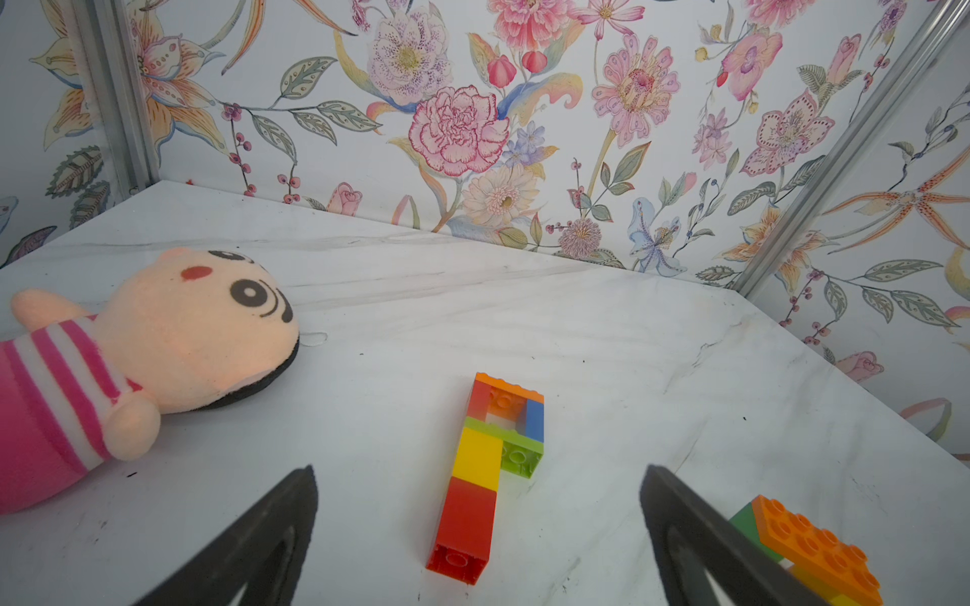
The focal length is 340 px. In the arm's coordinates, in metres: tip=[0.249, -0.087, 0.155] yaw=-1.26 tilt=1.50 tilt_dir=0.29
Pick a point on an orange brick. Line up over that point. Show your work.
Orange brick: pixel (833, 560)
Where the gripper would land: below the image
Offset right in the image ≈ 0.255 m
Offset up in the image ≈ 0.044 m
Image right, in the arm's axes = (cos(yaw), sin(yaw)) = (cos(-1.26), sin(-1.26)) = (0.306, -0.952)
Image up, in the arm's axes = (-sin(yaw), cos(yaw)) = (0.952, 0.306)
Move = offset right × image right + offset up × image up = 0.255 × (0.306, -0.952) + 0.044 × (0.952, 0.306) = (0.120, -0.229) m
Goal = tip + move = (0.249, -0.087) + (0.120, -0.229) = (0.369, -0.316) m
Length of the move = √(0.120² + (-0.229)²) = 0.259 m
Lined up before the move (within 0.02 m)? 0.259 ≥ 0.02, so no
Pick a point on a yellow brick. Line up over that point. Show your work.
Yellow brick: pixel (480, 449)
Where the gripper would land: below the image
Offset right in the image ≈ 0.032 m
Offset up in the image ≈ 0.097 m
Image right, in the arm's axes = (cos(yaw), sin(yaw)) = (cos(-1.26), sin(-1.26)) = (0.306, -0.952)
Image up, in the arm's axes = (-sin(yaw), cos(yaw)) = (0.952, 0.306)
Move = offset right × image right + offset up × image up = 0.032 × (0.306, -0.952) + 0.097 × (0.952, 0.306) = (0.102, -0.001) m
Goal = tip + move = (0.249, -0.087) + (0.102, -0.001) = (0.351, -0.088) m
Length of the move = √(0.102² + (-0.001)²) = 0.102 m
Lined up before the move (within 0.02 m)? 0.102 ≥ 0.02, so no
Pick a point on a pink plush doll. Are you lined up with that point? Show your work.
Pink plush doll: pixel (190, 339)
Where the gripper would land: below the image
Offset right in the image ≈ -0.153 m
Offset up in the image ≈ 0.102 m
Image right, in the arm's axes = (cos(yaw), sin(yaw)) = (cos(-1.26), sin(-1.26)) = (0.306, -0.952)
Image up, in the arm's axes = (-sin(yaw), cos(yaw)) = (0.952, 0.306)
Move = offset right × image right + offset up × image up = -0.153 × (0.306, -0.952) + 0.102 × (0.952, 0.306) = (0.050, 0.177) m
Goal = tip + move = (0.249, -0.087) + (0.050, 0.177) = (0.299, 0.090) m
Length of the move = √(0.050² + 0.177²) = 0.184 m
Lined up (within 0.02 m)? 0.184 ≥ 0.02, so no
